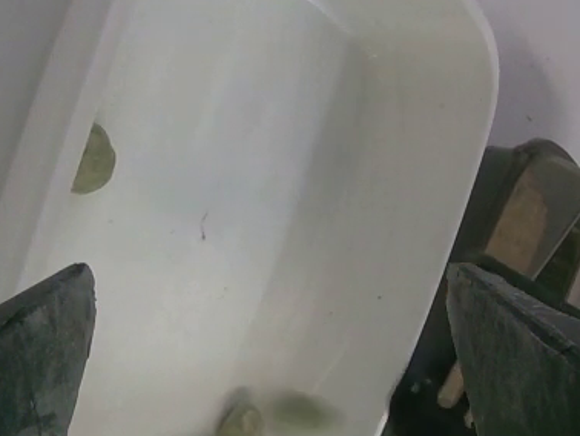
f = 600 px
**Question:** What depth would a depth sensor at the camera report for pixel (x=326, y=240) (centimetres)?
**Answer:** 42.4 cm

**Question:** What depth would a depth sensor at the camera report for pixel (x=230, y=69) (centimetres)?
**Answer:** 32.0 cm

**Question:** What depth would a depth sensor at the camera report for pixel (x=525, y=82) (centimetres)?
**Answer:** 57.9 cm

